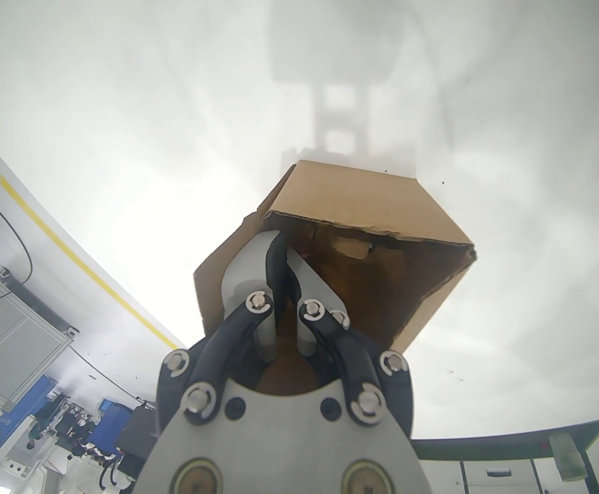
Determine whether the spot at <382, 225> is positioned at a distance of less than 50 mm from the camera.
A. No
B. Yes
=> A
Tell me the distance between the spot at <119, 308> and the spot at <447, 341>.
A. 1068 mm
B. 1496 mm
C. 2095 mm
=> C
How far does the spot at <474, 167> lie from the point of view of this shot?
A. 289 mm
B. 136 mm
=> B
Are the camera and the spot at <278, 179> separated by more than 90 mm?
A. No
B. Yes
=> B
Give the depth of the spot at <124, 214> relative to the camera.
A. 438 mm
B. 216 mm
=> B
depth of the spot at <456, 361>
A. 239 mm
B. 169 mm
C. 338 mm
D. 119 mm
=> A
Where along the depth axis is the spot at <119, 308>, counting from the camera?
A. 1685 mm
B. 904 mm
=> A
Depth to the spot at <447, 341>, please.
A. 225 mm
B. 129 mm
C. 392 mm
D. 685 mm
=> A
